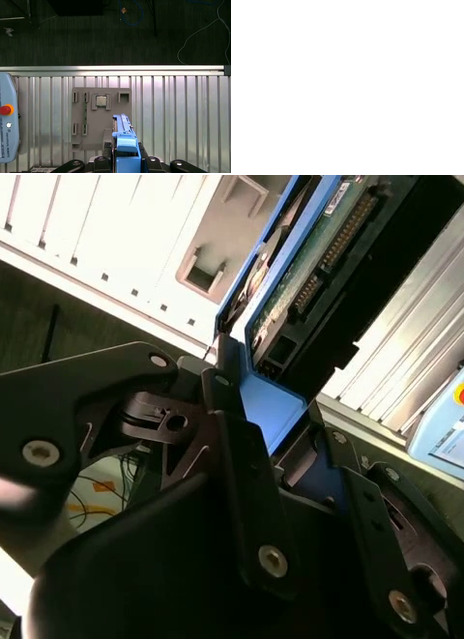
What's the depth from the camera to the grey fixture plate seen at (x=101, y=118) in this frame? approx. 49 cm
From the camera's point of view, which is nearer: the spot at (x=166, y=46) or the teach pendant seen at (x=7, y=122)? the teach pendant seen at (x=7, y=122)
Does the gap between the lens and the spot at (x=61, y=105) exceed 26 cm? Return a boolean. true
